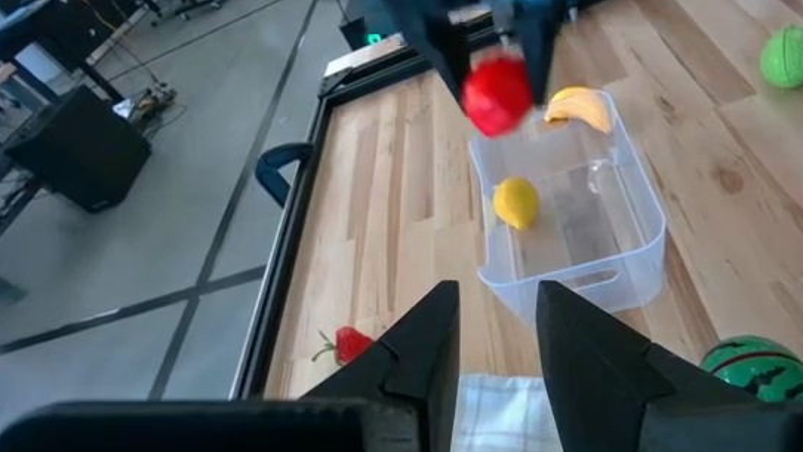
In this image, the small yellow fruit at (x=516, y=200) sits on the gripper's right.
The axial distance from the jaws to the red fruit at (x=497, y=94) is 0.256 meters.
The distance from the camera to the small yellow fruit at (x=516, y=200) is 0.474 meters.
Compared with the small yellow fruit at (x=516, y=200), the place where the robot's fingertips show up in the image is lower.
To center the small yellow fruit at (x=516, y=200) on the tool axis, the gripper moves 0.041 meters right and 0.086 meters down.
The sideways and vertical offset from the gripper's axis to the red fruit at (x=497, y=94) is 0.013 meters right and 0.025 meters up.
